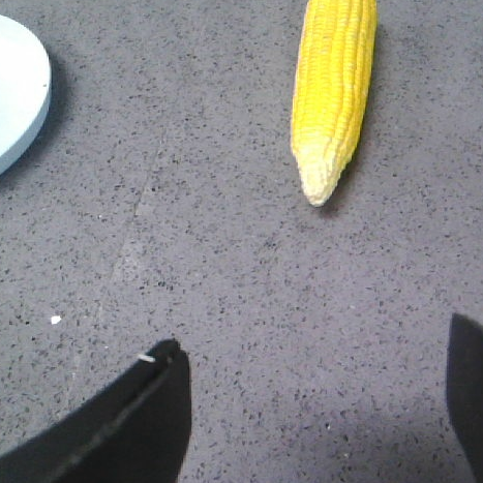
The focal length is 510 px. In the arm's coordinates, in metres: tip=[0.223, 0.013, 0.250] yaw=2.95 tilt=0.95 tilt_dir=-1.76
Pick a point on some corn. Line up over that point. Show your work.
Corn: pixel (332, 77)
Going straight down, the gripper lands at: (325, 476)
Offset right in the image ≈ 0.009 m
Offset up in the image ≈ 0.212 m
Image right, in the arm's axes = (cos(yaw), sin(yaw)) = (cos(2.95), sin(2.95)) = (-0.982, 0.190)
Image up, in the arm's axes = (-sin(yaw), cos(yaw)) = (-0.190, -0.982)
Move = offset right × image right + offset up × image up = 0.009 × (-0.982, 0.190) + 0.212 × (-0.190, -0.982) = (-0.049, -0.206) m
New position = tip + move = (0.223, 0.013) + (-0.049, -0.206) = (0.174, -0.193) m
Length of the move = √((-0.049)² + (-0.206)²) = 0.212 m
Lined up already (within 0.02 m)? 0.212 ≥ 0.02, so no
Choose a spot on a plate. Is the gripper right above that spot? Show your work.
Plate: pixel (18, 69)
Going straight down, the gripper lands at: (325, 476)
Offset right in the image ≈ -0.210 m
Offset up in the image ≈ 0.259 m
Image right, in the arm's axes = (cos(yaw), sin(yaw)) = (cos(2.95), sin(2.95)) = (-0.982, 0.190)
Image up, in the arm's axes = (-sin(yaw), cos(yaw)) = (-0.190, -0.982)
Move = offset right × image right + offset up × image up = -0.210 × (-0.982, 0.190) + 0.259 × (-0.190, -0.982) = (0.157, -0.294) m
New position = tip + move = (0.223, 0.013) + (0.157, -0.294) = (0.380, -0.281) m
Length of the move = √(0.157² + (-0.294)²) = 0.333 m
Lined up (within 0.02 m)? 0.333 ≥ 0.02, so no
